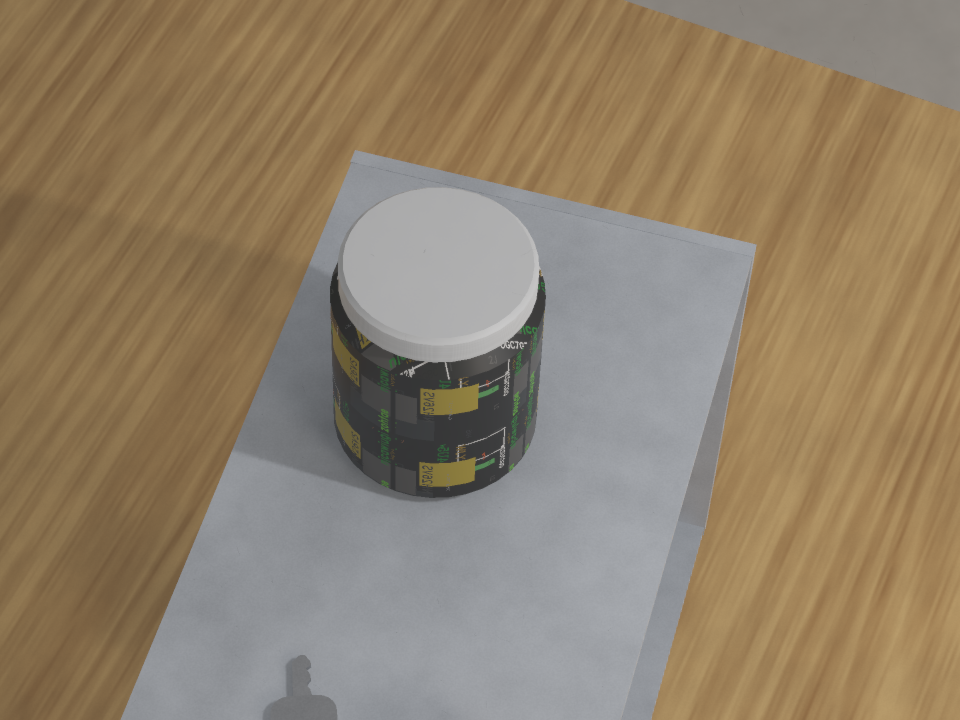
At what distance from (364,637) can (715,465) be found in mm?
310

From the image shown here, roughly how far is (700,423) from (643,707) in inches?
8.88

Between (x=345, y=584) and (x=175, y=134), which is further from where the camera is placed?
(x=175, y=134)

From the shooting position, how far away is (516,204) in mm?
1191

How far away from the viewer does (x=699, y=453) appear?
1.307m

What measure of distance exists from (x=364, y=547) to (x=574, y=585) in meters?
0.088

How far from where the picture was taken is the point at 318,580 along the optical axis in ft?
3.513

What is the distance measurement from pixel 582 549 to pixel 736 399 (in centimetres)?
35.1

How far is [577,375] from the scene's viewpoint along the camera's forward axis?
3.725 ft

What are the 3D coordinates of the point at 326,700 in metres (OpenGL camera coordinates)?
(-0.061, -0.134, -1.034)

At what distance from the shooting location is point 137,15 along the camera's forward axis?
1572 mm

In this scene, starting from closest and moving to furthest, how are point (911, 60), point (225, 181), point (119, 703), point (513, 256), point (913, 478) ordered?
point (513, 256) → point (119, 703) → point (913, 478) → point (225, 181) → point (911, 60)

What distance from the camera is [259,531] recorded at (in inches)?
42.67

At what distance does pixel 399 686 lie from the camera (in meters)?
1.043

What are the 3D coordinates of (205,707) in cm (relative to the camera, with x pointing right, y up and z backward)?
(-10.8, -13.7, -103.5)

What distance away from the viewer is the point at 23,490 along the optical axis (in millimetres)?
1369

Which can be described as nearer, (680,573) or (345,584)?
(345,584)
